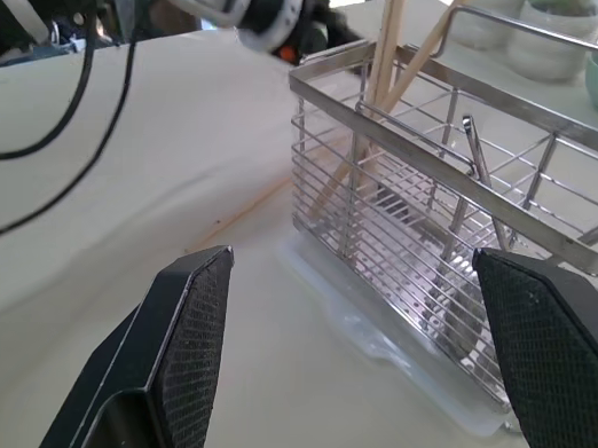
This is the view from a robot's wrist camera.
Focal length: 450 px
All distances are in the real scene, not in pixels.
Input: how far is it the point at (448, 380) to the point at (574, 392)
Output: Best guess: 225 mm.
Input: distance camera the point at (448, 380)
Output: 273 mm, roughly.
Input: Which object has the greater depth, the point at (361, 128) or the point at (86, 370)?
Output: The point at (361, 128) is the more distant one.
